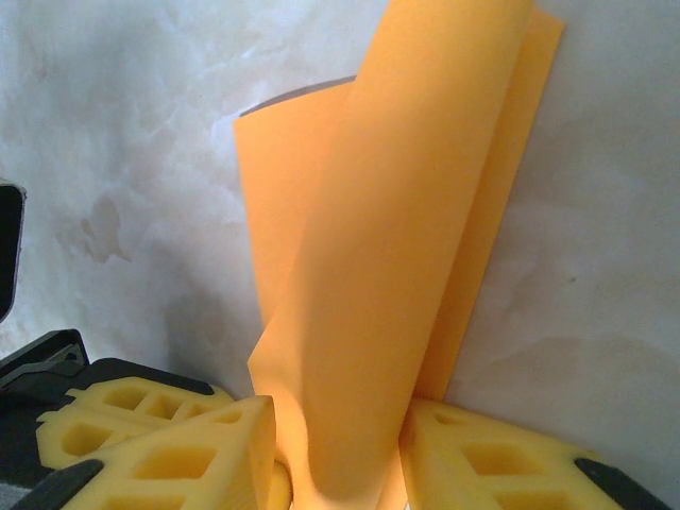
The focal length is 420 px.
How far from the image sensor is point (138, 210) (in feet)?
0.499

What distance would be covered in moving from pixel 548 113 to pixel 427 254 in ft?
0.095

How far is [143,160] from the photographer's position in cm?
14.3

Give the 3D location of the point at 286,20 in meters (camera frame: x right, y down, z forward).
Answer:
(-0.012, -0.053, 0.093)

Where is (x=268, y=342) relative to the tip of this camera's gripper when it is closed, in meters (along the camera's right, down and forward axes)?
(-0.019, -0.014, 0.012)

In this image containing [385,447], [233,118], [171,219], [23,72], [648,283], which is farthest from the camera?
[23,72]

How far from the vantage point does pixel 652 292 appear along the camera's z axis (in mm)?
60

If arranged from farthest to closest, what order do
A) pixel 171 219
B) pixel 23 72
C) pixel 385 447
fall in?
pixel 23 72 → pixel 171 219 → pixel 385 447

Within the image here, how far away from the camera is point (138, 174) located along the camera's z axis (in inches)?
5.79

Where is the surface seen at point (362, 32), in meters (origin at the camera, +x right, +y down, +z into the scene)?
(0.004, -0.045, 0.081)

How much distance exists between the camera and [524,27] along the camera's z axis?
6.1cm

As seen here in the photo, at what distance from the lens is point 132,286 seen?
0.549ft

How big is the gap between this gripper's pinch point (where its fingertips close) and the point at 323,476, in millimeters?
15

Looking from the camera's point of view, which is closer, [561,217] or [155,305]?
[561,217]

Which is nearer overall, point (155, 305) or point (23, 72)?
point (155, 305)

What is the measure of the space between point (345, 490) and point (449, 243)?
0.061m

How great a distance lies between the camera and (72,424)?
0.107 m

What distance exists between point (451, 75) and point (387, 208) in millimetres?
23

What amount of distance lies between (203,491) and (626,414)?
2.57 inches

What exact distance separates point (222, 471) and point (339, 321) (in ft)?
0.111

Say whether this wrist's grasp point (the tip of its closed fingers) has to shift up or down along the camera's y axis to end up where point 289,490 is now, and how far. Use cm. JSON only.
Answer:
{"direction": "down", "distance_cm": 2.5}

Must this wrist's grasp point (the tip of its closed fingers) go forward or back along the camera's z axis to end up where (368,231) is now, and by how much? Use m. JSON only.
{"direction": "back", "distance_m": 0.017}

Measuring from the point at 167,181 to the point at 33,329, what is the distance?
212 millimetres

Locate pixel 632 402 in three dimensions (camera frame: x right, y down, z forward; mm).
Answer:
(46, 22, 65)

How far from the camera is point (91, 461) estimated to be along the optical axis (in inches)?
2.52

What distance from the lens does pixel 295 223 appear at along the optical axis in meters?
0.100

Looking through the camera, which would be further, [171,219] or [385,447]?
[171,219]
